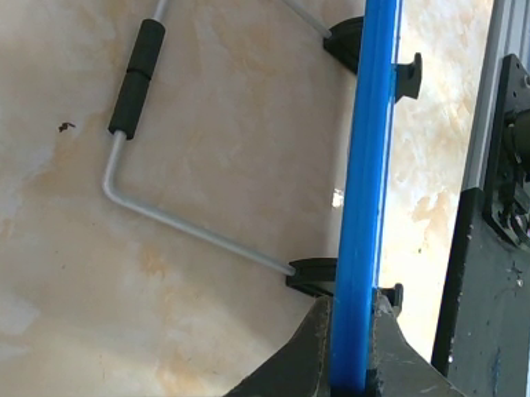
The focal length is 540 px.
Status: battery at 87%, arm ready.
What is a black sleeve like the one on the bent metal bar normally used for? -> It normally gives padding or a better grip on the bar.
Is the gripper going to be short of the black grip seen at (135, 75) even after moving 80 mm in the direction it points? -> Yes
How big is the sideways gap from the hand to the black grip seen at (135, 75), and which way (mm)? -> 86 mm left
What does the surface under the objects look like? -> A beige, marbled, tile-like surface.
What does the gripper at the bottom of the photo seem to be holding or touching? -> It seems to be holding a long, shiny blue rod or tube.
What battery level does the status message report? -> 87%
